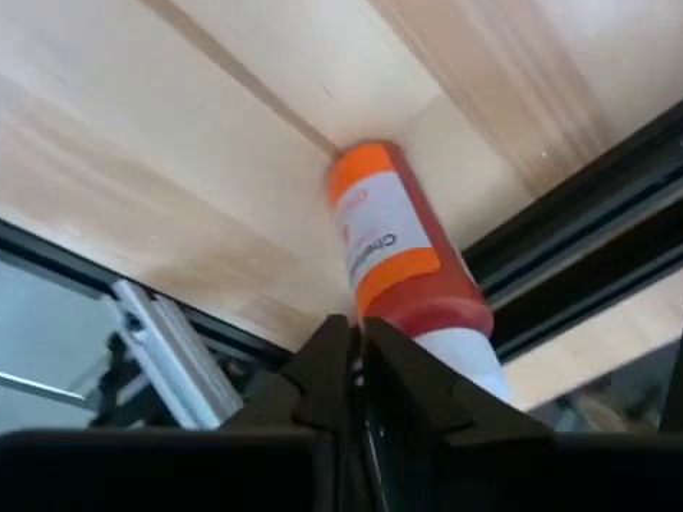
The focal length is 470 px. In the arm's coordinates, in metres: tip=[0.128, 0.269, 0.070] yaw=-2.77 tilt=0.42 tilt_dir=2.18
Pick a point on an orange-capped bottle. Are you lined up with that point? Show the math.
Orange-capped bottle: pixel (399, 261)
Going straight down, the gripper lands at: (317, 141)
Error right in the picture ≈ 0.016 m
Error up in the picture ≈ -0.001 m
Picture right, in the arm's axes = (cos(yaw), sin(yaw)) = (cos(-2.77), sin(-2.77)) = (-0.932, -0.363)
Picture up, in the arm's axes = (-sin(yaw), cos(yaw)) = (0.363, -0.932)
Move = error right × picture right + error up × picture up = 0.016 × (-0.932, -0.363) + (-0.001) × (0.363, -0.932) = (-0.015, -0.005) m
Target = tip + move = (0.128, 0.269) + (-0.015, -0.005) = (0.113, 0.264) m
Length of the move = √((-0.015)² + (-0.005)²) = 0.016 m
Lined up (within 0.02 m)? 0.016 < 0.02, so yes
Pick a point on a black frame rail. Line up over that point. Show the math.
Black frame rail: pixel (600, 210)
Going straight down, the gripper lands at: (317, 141)
Error right in the picture ≈ 0.114 m
Error up in the picture ≈ -0.029 m
Picture right, in the arm's axes = (cos(yaw), sin(yaw)) = (cos(-2.77), sin(-2.77)) = (-0.932, -0.363)
Picture up, in the arm's axes = (-sin(yaw), cos(yaw)) = (0.363, -0.932)
Move = error right × picture right + error up × picture up = 0.114 × (-0.932, -0.363) + (-0.029) × (0.363, -0.932) = (-0.117, -0.014) m
Target = tip + move = (0.128, 0.269) + (-0.117, -0.014) = (0.011, 0.255) m
Length of the move = √((-0.117)² + (-0.014)²) = 0.118 m
Lined up before the move (within 0.02 m)? 0.118 ≥ 0.02, so no
